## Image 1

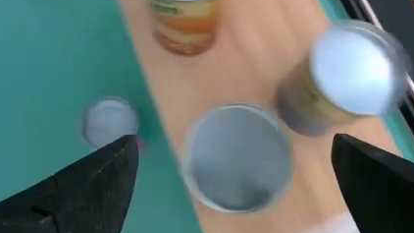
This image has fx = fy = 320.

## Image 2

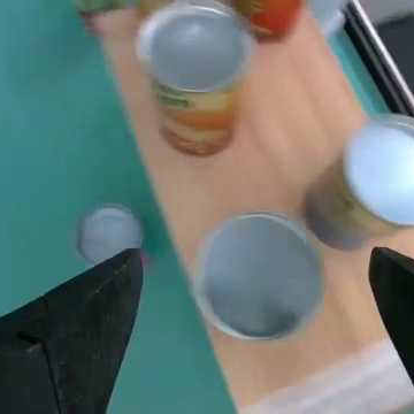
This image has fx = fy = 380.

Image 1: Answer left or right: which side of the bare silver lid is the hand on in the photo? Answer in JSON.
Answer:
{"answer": "left"}
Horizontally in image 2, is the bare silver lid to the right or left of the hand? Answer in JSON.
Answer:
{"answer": "right"}
